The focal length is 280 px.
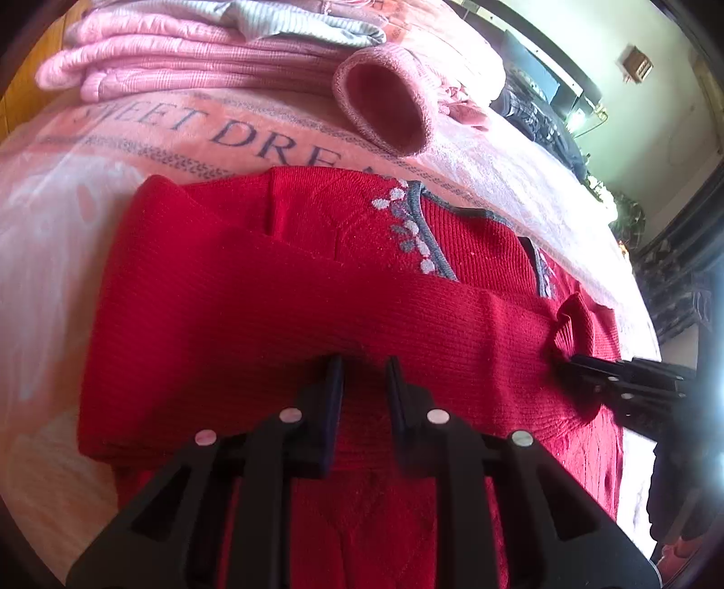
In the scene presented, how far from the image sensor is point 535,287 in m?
0.216

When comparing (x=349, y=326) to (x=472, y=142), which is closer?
(x=349, y=326)

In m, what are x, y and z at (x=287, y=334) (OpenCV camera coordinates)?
(-0.031, 0.015, 0.112)

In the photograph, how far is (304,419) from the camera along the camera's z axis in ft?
0.241

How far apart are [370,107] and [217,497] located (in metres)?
0.291

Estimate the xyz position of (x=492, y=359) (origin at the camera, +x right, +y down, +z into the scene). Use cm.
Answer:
(7.3, 3.5, 14.2)

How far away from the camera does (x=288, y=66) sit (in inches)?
8.54

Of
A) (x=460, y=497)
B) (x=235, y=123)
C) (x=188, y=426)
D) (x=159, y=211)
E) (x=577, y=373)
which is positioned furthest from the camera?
(x=235, y=123)

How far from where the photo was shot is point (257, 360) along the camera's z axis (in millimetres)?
104

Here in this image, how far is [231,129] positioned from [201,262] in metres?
0.145

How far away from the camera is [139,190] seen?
4.38 inches

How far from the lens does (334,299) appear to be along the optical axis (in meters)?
0.127

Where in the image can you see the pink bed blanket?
(59,218)

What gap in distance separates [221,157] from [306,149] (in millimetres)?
70

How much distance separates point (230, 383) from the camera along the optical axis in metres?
0.096

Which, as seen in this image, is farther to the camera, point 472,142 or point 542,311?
point 472,142

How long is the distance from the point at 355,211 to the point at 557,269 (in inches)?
9.66

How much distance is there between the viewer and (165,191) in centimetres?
11.5
